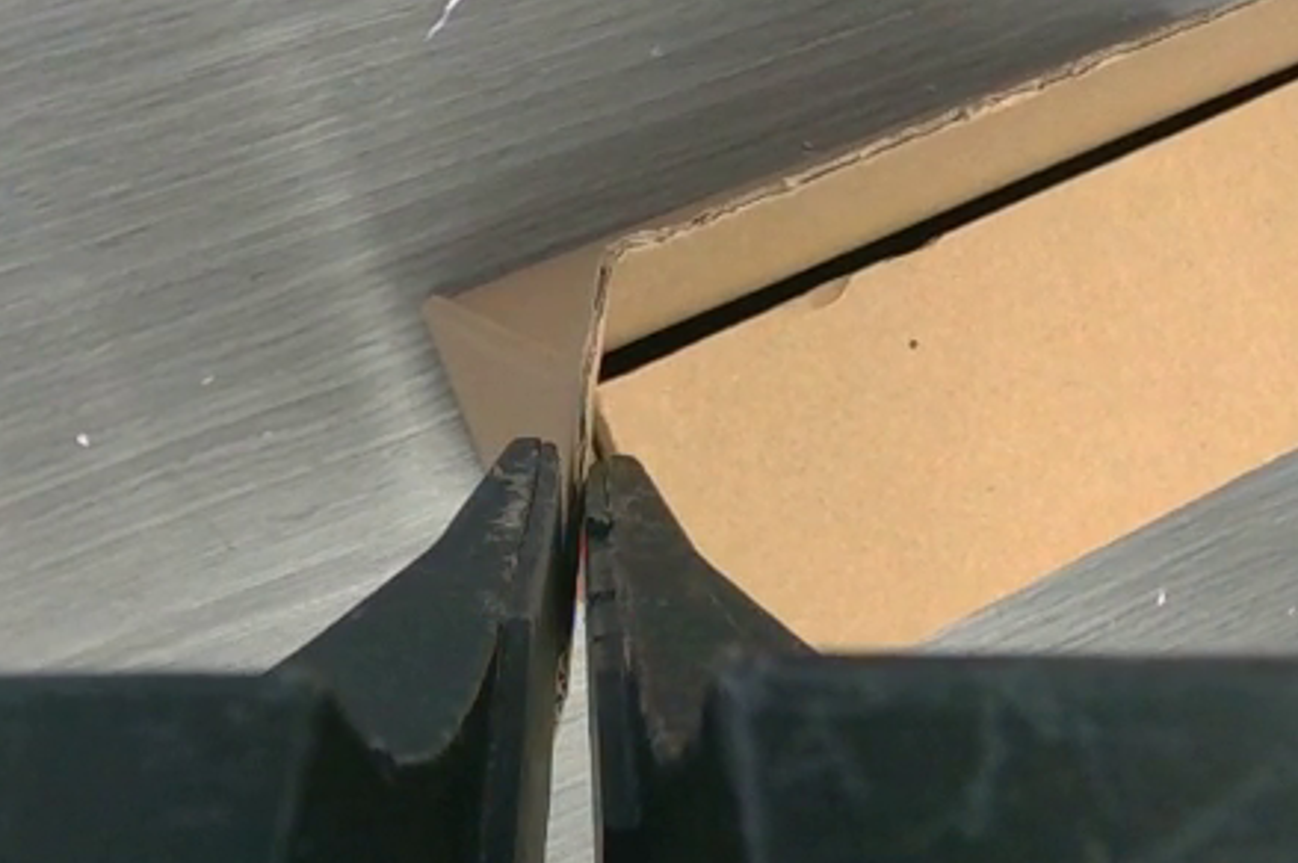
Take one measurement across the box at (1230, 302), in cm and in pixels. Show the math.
Physical size ≈ 7.1 cm
Opposite edges: (1132, 44), (1287, 450)
Apparent size = √((1287 − 1132)² + (450 − 44)²) = 435 px
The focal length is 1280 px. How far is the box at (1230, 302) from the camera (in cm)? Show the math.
Distance = focal length × physical size / apparent size = 1280 × 7.1 / 435 = 20.9 cm
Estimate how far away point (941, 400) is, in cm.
19.3
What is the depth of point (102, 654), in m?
0.350
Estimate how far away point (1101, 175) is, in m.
0.196
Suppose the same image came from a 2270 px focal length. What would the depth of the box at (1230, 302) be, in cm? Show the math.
Distance = focal length × physical size / apparent size = 2270 × 7.1 / 435 = 37.1 cm
